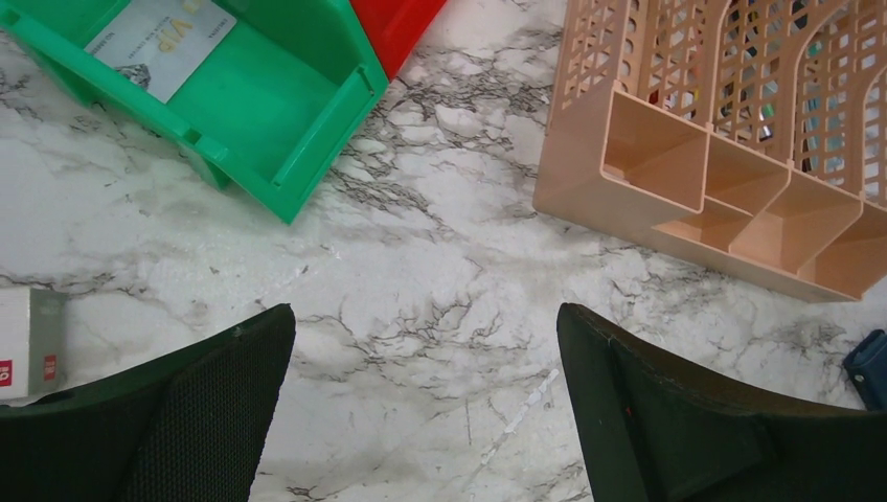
Which side edge of the frame is the white box at (31, 307) closest to: right or left?
=> left
Should someone push the white card at (164, 33) rightward, as the camera sees it, to bring it within the gripper's reach?
=> yes
Splitting the image down the middle, would the left piece hold less or more of the white box at (31, 307) than the right piece?
=> more
